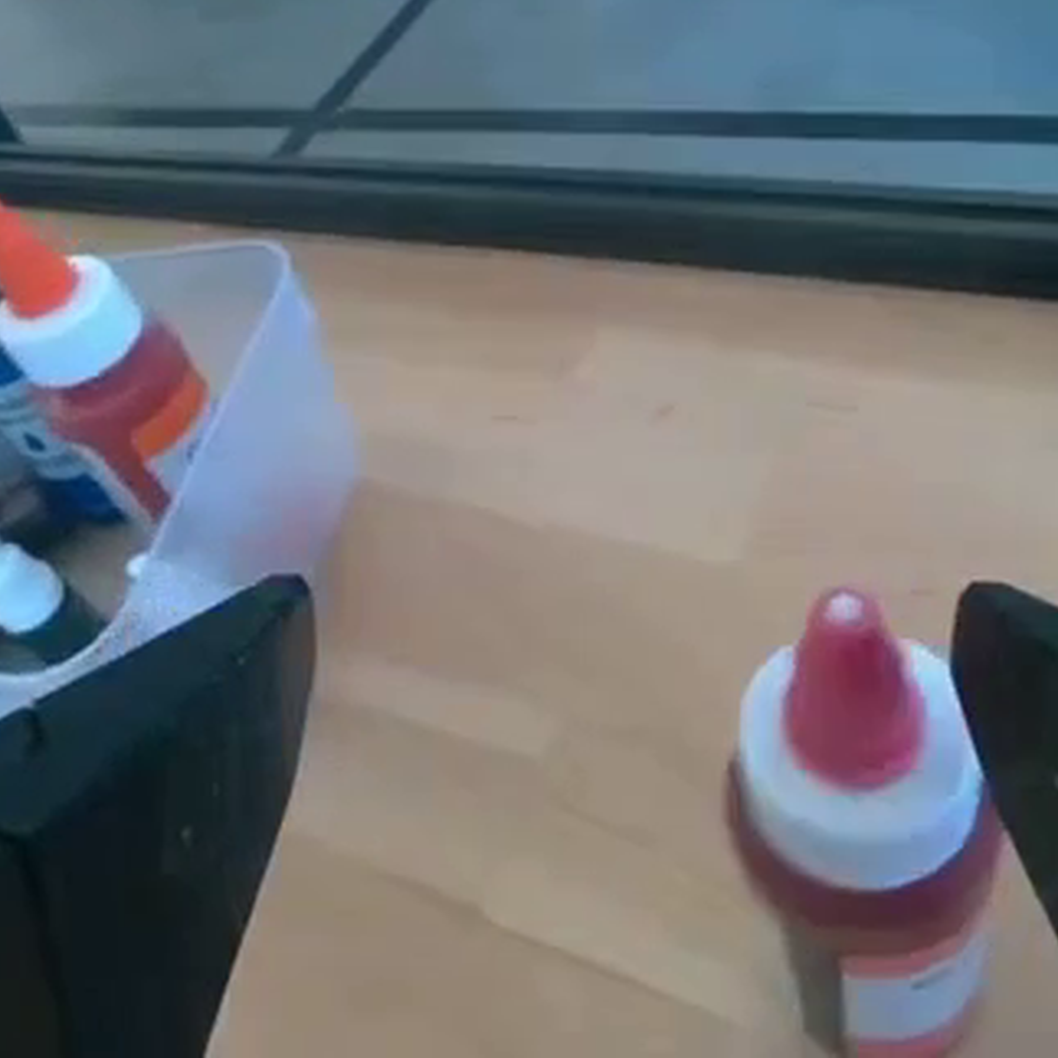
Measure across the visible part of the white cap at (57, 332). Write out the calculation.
Physical span ≈ 2.8 cm
Edges: (13, 362), (126, 289)
Span in pixels = √((126 - 13)² + (362 - 289)²) = 135 px
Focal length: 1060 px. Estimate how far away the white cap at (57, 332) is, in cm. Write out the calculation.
Distance = focal length · physical span / span in pixels = 1060 · 2.8 / 135 = 22.0 cm
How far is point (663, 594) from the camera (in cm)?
25.3
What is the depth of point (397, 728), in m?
0.248
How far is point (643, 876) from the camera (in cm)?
21.2
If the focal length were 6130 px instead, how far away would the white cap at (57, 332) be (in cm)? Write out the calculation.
Distance = focal length · physical span / span in pixels = 6130 · 2.8 / 135 = 127.1 cm
